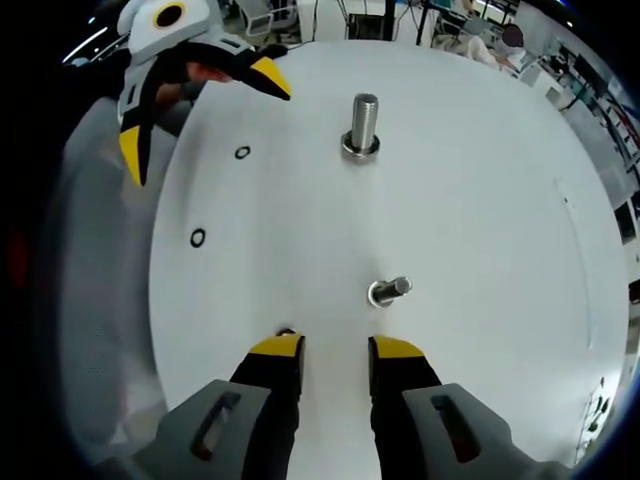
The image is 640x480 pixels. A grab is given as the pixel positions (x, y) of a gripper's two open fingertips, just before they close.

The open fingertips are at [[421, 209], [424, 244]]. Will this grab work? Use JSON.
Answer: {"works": false, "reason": "misses"}

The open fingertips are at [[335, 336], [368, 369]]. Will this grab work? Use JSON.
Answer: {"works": false, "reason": "misses"}

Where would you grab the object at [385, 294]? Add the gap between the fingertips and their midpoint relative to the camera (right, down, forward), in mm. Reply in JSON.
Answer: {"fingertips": [[383, 274], [393, 309]], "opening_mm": 22, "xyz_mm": [35, 27, 118]}

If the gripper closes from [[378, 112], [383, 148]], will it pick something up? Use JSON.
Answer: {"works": true}

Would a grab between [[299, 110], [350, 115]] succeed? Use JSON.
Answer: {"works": false, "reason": "finger_hits_object"}

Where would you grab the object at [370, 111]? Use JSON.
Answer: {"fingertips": [[337, 114], [388, 146]]}

